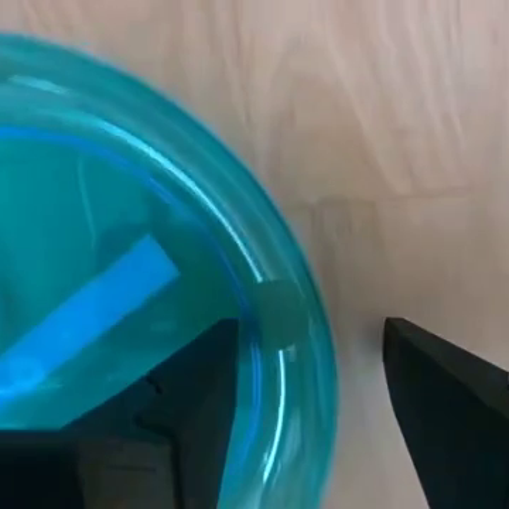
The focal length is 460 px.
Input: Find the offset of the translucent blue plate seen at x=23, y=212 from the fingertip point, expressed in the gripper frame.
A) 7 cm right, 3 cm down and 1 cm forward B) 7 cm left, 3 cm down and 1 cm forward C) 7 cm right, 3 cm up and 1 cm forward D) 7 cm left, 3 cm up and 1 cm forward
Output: D
